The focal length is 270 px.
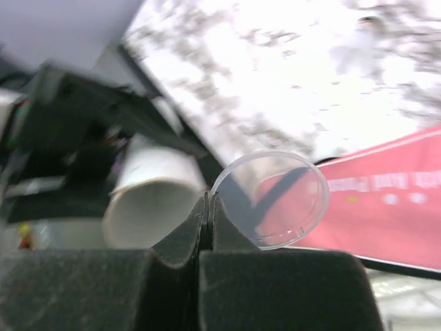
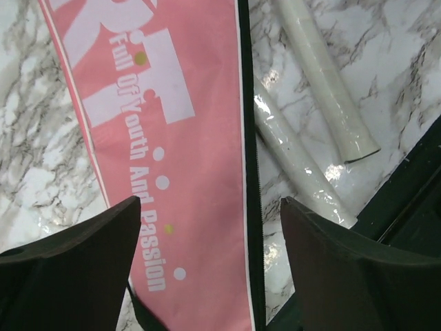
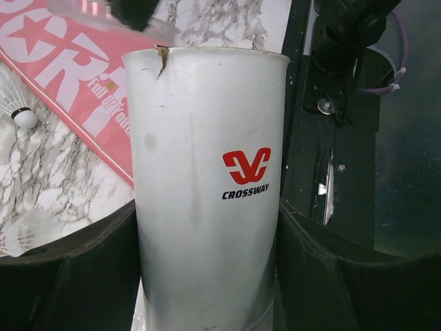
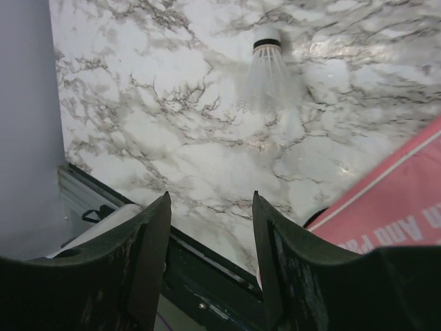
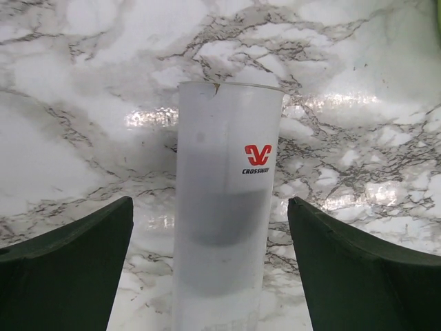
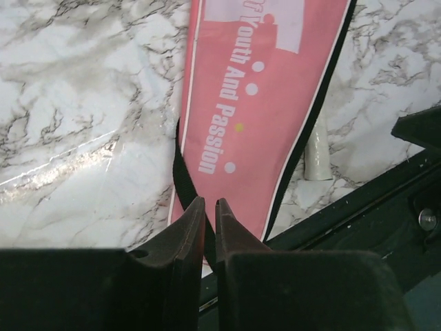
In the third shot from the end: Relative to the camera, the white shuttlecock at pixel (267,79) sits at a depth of two hundred eighty-one millimetres.
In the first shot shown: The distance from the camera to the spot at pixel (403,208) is two hundred eighty-three millimetres.
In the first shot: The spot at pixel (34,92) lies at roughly one hundred sixty-one millimetres from the camera.
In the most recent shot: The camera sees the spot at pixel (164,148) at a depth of two hundred eighty millimetres.
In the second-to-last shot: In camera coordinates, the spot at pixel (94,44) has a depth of one hundred ninety-two millimetres.
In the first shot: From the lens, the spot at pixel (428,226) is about two hundred sixty-nine millimetres away.
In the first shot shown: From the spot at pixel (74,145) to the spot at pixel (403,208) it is three hundred twenty millimetres.
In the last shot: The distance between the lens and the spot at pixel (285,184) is two hundred seventy-eight millimetres.
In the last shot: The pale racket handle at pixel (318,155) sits two hundred ninety-nine millimetres from the camera.
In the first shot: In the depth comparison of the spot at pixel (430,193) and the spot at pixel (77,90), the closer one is the spot at pixel (77,90).
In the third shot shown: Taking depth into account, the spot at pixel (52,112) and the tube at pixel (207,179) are four hundred eleven millimetres apart.
